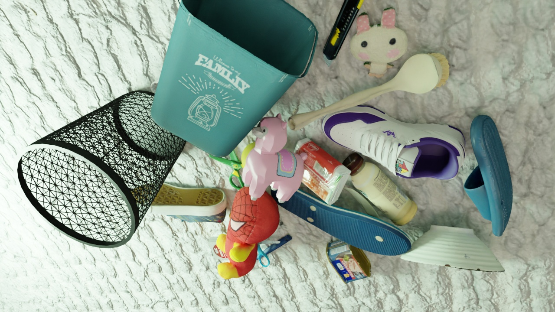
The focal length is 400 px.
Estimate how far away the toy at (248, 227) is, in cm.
83.9
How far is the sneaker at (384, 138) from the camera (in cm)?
66.6
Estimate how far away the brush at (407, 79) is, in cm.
64.8
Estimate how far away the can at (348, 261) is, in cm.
86.1
